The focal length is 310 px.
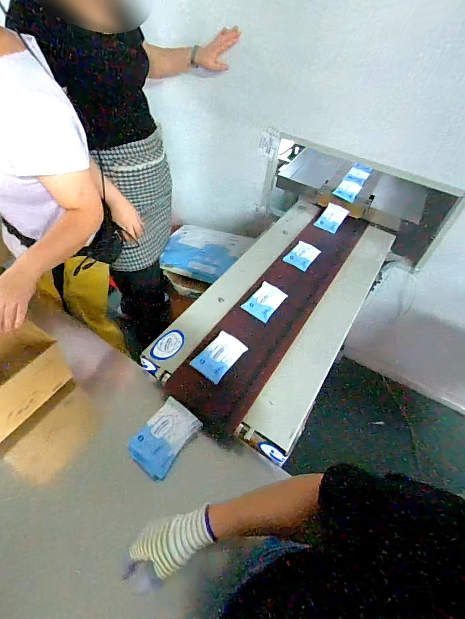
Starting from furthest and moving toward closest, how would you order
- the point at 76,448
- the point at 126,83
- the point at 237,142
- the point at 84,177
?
the point at 237,142, the point at 126,83, the point at 76,448, the point at 84,177

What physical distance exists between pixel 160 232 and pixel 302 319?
0.882 metres

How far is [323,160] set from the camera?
5.705 ft

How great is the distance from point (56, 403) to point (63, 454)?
0.457ft

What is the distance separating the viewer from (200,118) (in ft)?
5.350

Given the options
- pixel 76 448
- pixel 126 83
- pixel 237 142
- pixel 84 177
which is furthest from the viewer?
pixel 237 142

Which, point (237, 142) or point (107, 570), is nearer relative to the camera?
point (107, 570)

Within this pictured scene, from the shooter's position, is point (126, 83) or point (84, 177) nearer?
point (84, 177)

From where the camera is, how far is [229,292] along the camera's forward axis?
1.034 m

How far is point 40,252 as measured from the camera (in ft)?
2.426

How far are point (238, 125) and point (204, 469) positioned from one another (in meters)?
1.544

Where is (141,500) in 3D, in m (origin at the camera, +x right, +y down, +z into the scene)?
(-0.232, 0.489, 0.807)

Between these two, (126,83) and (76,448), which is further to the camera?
(126,83)

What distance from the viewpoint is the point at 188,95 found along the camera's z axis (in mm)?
1573

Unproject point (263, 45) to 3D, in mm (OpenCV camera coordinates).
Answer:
(132, -1106, 1320)

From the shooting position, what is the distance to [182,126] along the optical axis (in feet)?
5.506

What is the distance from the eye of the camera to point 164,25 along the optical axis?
144.0 cm

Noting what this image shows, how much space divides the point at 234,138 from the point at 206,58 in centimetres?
34.5

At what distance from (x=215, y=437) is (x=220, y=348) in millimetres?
239

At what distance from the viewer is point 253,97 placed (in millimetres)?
1489

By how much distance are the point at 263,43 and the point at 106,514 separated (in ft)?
5.797

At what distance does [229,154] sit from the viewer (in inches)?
65.27

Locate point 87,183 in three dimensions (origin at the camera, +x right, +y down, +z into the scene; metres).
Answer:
(-0.346, -0.301, 0.752)
